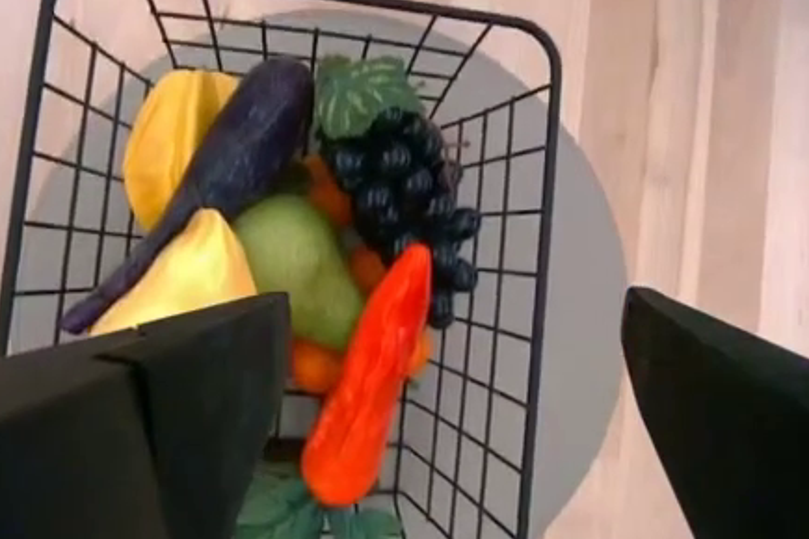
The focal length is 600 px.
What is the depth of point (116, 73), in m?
0.370
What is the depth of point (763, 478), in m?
0.067
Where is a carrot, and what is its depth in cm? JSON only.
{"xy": [346, 443], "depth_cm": 30.5}
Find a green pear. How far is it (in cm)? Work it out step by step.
Pixel: (289, 236)
Opposite edges: (271, 196), (331, 348)
Apparent size = sqrt((331 - 271)^2 + (348 - 196)^2) = 163 px
Physical size ≈ 8.7 cm
Distance from the camera = focal length * physical size / apparent size = 600 * 8.7 / 163 = 32.0 cm
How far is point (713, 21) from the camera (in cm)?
43.4
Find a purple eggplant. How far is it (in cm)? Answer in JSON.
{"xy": [251, 144], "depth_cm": 29.4}
